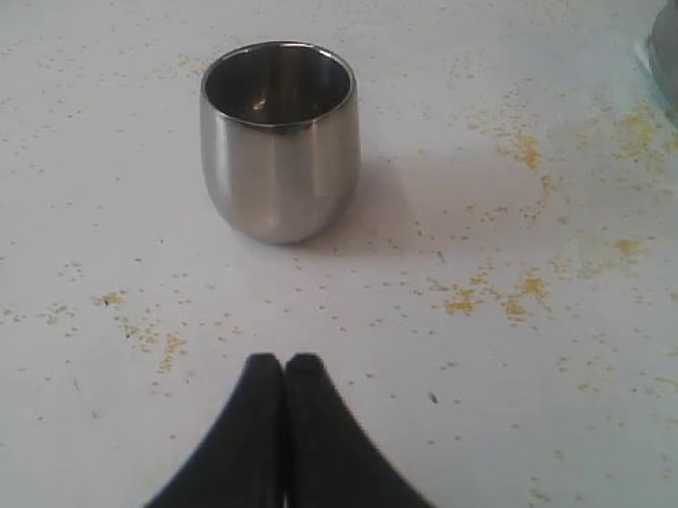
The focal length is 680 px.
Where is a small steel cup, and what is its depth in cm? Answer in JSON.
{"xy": [280, 105], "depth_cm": 32.6}
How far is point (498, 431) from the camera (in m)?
0.251
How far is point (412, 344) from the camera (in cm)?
28.1
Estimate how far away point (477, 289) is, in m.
0.302
